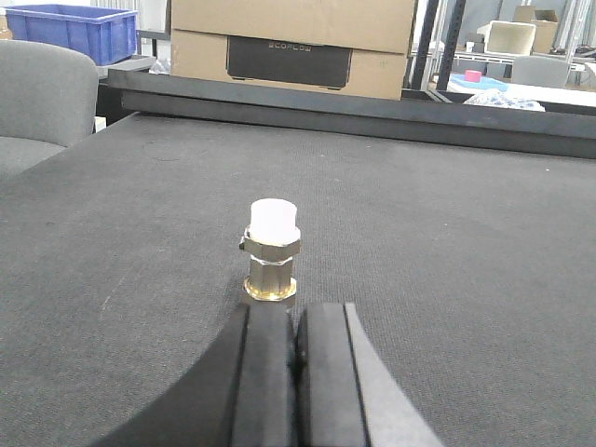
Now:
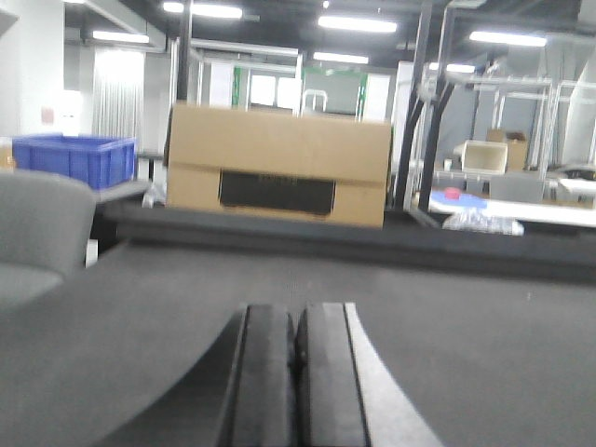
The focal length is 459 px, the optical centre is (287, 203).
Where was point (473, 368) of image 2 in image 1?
[486, 232]
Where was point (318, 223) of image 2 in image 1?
[333, 95]
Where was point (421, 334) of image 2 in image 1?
[434, 202]
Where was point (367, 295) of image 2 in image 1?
[381, 167]
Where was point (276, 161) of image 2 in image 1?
[287, 26]
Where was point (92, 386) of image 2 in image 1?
[107, 238]
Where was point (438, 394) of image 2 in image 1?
[449, 253]
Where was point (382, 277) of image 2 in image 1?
[396, 151]
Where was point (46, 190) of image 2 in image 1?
[45, 61]
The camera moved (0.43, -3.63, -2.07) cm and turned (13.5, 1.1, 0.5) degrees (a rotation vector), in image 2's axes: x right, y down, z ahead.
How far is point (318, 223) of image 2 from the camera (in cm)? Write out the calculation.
Match in image 1: (333, 95)
Lens distortion: small
With the camera's turn undone = (333, 95) rotated by (-13.5, -1.1, -0.5) degrees = (323, 205)
Disparity in y = 205 - 223 = -18 px
Pixels from centre = 205 - 203 = 2 px
Depth = (focal length × move down - pixels from centre × move ahead) / disparity = (459 × (-3.63) - 2 × (-2.07)) / (-18) = (-1666.17 - (-4.14)) / (-18) = -1662.03 / (-18) = 92.3 cm
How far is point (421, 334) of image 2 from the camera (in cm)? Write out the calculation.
Match in image 1: (434, 202)
Lens distortion: small
With the camera's turn undone = (434, 202) rotated by (-13.5, -1.1, -0.5) degrees = (429, 311)
Disparity in y = 311 - 334 = -23 px
Pixels from centre = 311 - 203 = 108 px
Depth = (focal length × move down - pixels from centre × move ahead) / disparity = (459 × (-3.63) - 108 × (-2.07)) / (-23) = (-1666.17 - (-223.56)) / (-23) = -1442.61 / (-23) = 62.7 cm
